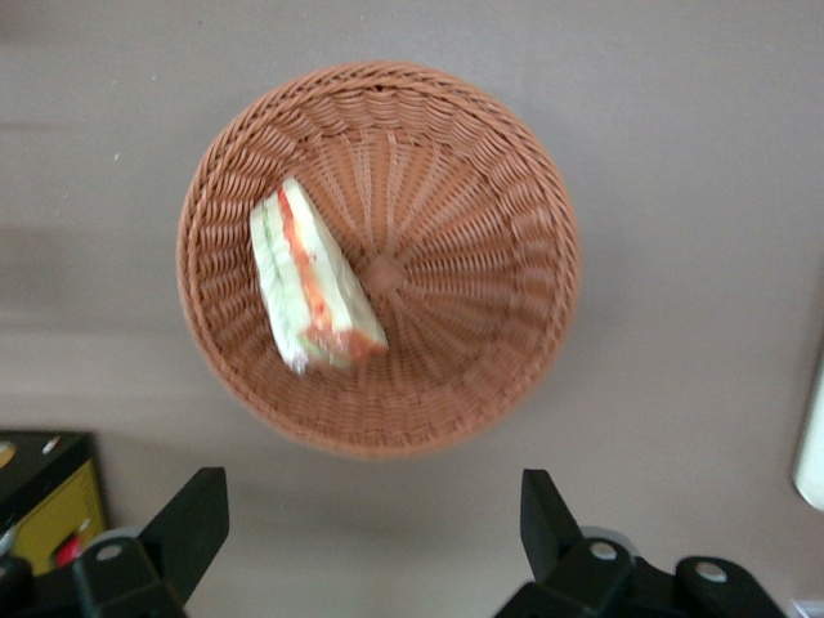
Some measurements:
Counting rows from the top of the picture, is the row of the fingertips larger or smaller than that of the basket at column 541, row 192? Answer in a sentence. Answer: The row number is larger for the fingertips.
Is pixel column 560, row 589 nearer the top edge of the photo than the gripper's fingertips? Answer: No.
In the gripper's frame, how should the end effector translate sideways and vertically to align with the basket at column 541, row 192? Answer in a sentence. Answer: It's 10.2 cm to the right and 10.6 cm up.
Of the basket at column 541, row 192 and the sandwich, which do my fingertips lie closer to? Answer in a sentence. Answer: The sandwich — that one's closer.
